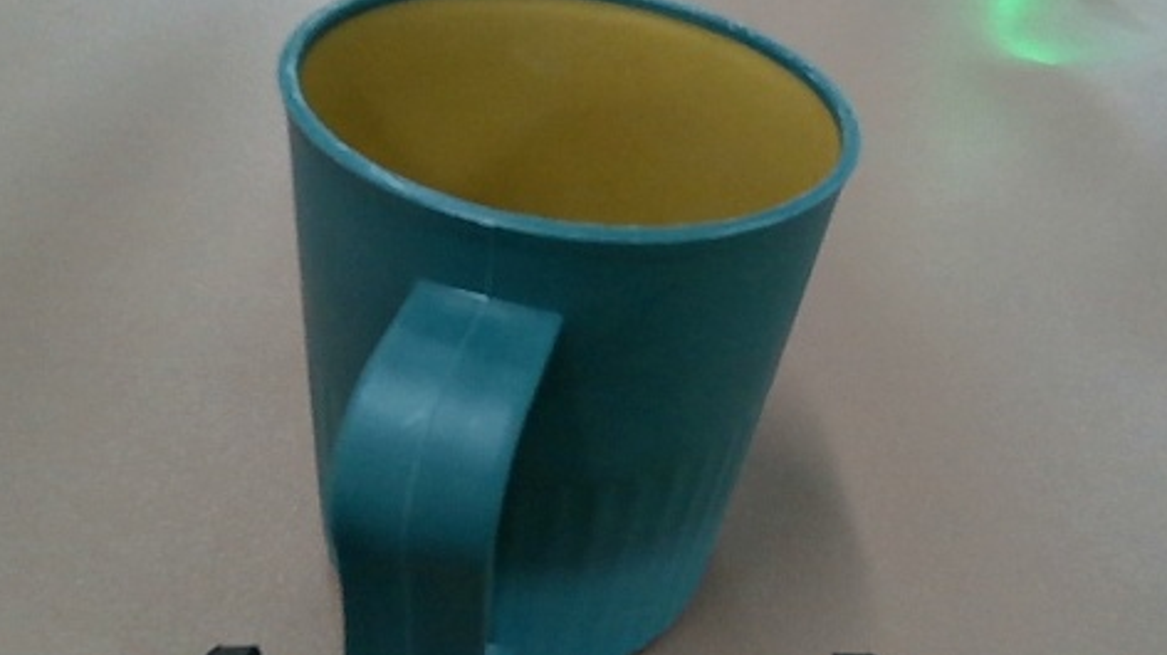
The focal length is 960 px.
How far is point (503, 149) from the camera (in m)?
0.175
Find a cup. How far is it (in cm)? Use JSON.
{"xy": [567, 186], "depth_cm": 18.1}
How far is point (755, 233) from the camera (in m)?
0.113
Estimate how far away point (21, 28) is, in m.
0.328
